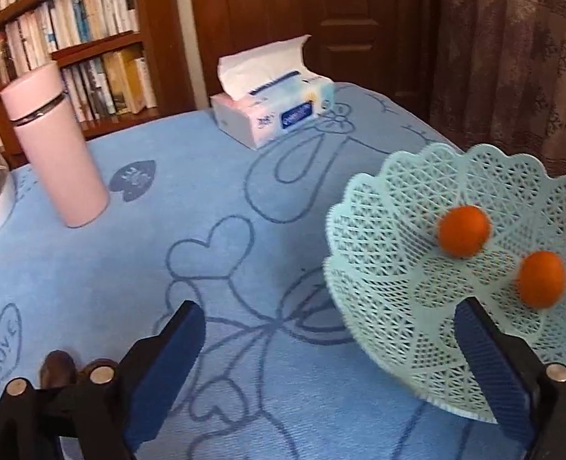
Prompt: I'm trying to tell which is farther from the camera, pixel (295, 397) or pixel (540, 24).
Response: Pixel (540, 24).

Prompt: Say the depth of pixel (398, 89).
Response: 106.2 cm.

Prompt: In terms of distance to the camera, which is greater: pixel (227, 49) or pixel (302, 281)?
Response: Pixel (227, 49).

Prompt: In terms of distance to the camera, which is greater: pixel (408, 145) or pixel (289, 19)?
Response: Pixel (289, 19).

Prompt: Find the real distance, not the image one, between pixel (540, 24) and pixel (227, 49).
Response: 93.5 cm.

